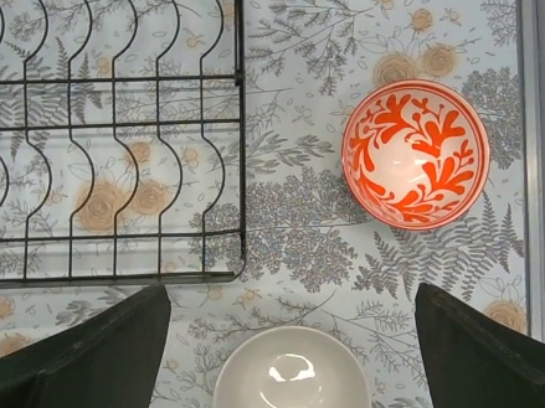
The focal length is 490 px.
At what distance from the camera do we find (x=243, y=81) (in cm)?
41.1

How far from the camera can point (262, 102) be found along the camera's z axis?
429 mm

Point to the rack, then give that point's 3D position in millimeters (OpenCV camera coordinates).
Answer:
(73, 103), at (-169, -85, 428)

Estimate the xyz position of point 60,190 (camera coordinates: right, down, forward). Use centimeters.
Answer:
(-18.0, -1.1, 42.3)

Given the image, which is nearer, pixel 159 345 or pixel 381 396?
pixel 159 345

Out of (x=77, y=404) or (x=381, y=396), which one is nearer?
(x=77, y=404)

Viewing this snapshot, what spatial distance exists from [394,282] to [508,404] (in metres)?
0.346

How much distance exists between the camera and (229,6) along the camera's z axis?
17.05 inches

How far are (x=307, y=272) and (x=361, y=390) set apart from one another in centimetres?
10.8

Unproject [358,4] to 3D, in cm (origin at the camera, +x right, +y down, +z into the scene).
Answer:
(7.6, -17.5, 43.5)

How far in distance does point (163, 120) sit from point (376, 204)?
0.191 metres

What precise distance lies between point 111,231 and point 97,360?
34.1 centimetres

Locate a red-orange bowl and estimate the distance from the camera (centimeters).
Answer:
[416, 153], 41.1 centimeters

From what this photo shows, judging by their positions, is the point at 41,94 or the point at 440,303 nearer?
the point at 440,303

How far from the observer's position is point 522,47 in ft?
1.423

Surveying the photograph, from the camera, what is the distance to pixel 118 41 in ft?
1.416

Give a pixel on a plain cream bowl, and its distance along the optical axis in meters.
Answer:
[292,403], 0.403 meters

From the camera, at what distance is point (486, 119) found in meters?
0.428

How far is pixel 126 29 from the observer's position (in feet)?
1.418

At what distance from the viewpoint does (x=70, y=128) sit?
1.392ft
